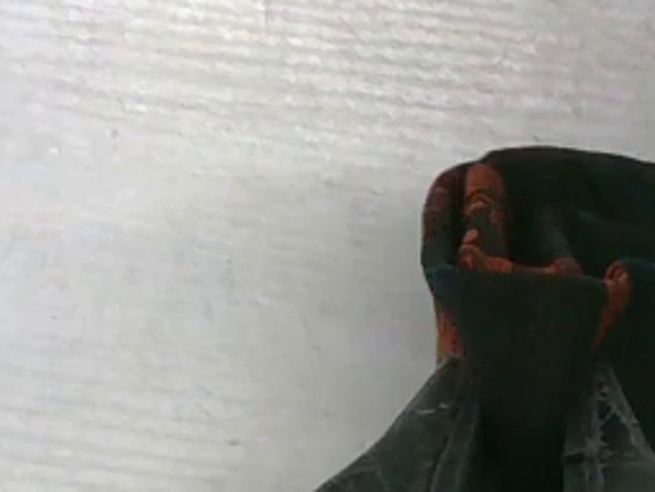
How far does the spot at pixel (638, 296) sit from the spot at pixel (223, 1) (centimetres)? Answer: Estimated: 9.9 centimetres.
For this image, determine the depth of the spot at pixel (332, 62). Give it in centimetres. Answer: Looks like 20.7 centimetres.
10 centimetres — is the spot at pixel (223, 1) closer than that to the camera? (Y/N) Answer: N.
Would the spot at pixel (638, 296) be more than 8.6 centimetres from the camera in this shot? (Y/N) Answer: Y.
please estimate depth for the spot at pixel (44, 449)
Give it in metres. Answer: Estimated at 0.216 metres.
